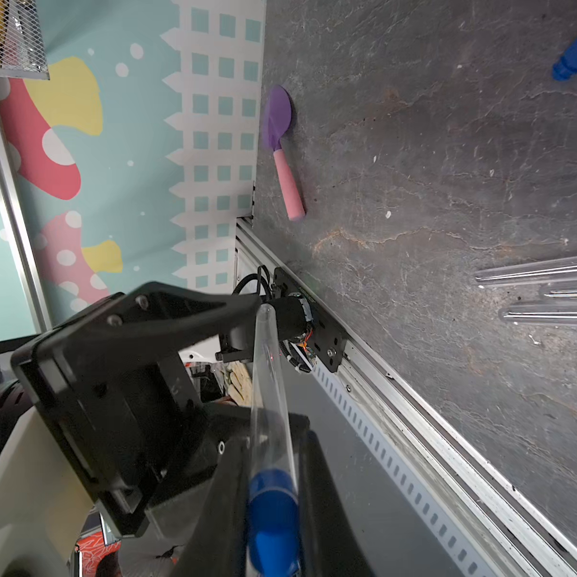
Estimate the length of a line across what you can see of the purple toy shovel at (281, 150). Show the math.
Physical span ≈ 20.7 cm
Edge pixels: (273, 87), (290, 219)
Span in the image = √((290 − 273)² + (219 − 87)²) = 133 px
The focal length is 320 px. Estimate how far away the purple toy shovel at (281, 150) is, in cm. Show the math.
Distance = focal length × physical span ÷ span in the image = 320 × 20.7 ÷ 133 = 49.8 cm
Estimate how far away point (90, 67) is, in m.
0.518
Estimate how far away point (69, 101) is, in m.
0.526
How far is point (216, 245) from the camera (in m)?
0.758
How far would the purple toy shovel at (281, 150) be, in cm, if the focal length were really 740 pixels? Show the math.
Distance = focal length × physical span ÷ span in the image = 740 × 20.7 ÷ 133 = 115.2 cm
